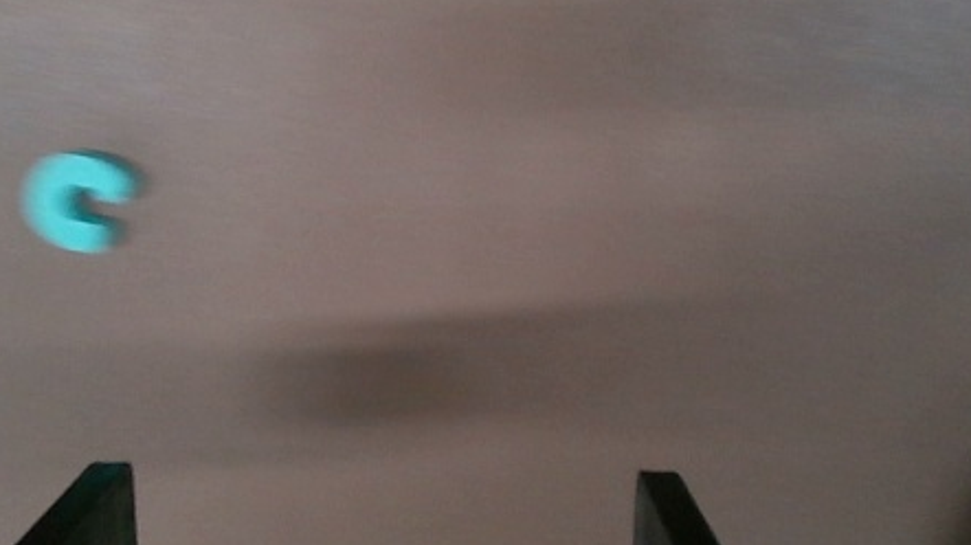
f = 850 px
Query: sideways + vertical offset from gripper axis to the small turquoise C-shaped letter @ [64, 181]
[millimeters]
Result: It's 86 mm left and 59 mm up in the gripper's frame.
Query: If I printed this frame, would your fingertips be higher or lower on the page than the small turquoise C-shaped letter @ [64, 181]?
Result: In the frame, the fingertips appear lower than the small turquoise C-shaped letter @ [64, 181].
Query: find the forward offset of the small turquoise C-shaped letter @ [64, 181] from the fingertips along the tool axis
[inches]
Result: 2.3 in.
